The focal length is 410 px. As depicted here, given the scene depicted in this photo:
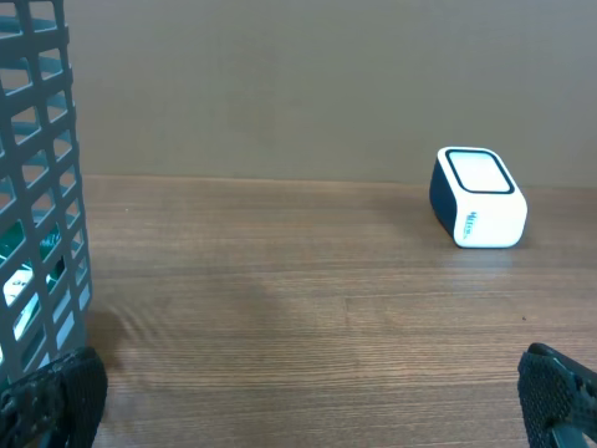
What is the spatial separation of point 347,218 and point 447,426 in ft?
0.979

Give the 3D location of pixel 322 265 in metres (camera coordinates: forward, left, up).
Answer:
(0.436, -0.027, -0.045)

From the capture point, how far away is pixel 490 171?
49.7 centimetres

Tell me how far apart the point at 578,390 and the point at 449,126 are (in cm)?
58.4

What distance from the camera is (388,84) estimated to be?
566 millimetres

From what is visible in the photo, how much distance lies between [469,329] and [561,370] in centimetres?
30.7

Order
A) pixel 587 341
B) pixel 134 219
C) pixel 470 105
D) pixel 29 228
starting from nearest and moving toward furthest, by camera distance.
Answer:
pixel 29 228
pixel 587 341
pixel 134 219
pixel 470 105

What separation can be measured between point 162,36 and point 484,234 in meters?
0.474

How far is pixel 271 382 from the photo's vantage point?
11.90 inches

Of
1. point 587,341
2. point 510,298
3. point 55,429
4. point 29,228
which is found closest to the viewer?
point 55,429

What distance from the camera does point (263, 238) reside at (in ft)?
1.571

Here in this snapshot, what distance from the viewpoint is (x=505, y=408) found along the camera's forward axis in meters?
0.288

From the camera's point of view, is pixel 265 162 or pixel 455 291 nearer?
pixel 455 291

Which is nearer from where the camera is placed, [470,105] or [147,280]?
[147,280]

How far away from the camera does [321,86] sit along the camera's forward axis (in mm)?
564

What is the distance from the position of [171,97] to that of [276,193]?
197 millimetres

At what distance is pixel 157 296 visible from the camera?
1.253 feet

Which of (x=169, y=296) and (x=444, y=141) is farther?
(x=444, y=141)

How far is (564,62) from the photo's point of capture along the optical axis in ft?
1.825

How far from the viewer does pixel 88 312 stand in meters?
0.359

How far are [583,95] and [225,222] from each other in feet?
1.825

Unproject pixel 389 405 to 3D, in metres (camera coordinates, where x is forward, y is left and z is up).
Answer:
(0.288, -0.066, -0.131)

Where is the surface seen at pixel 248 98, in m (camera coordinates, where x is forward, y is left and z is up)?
(0.570, 0.070, 0.176)
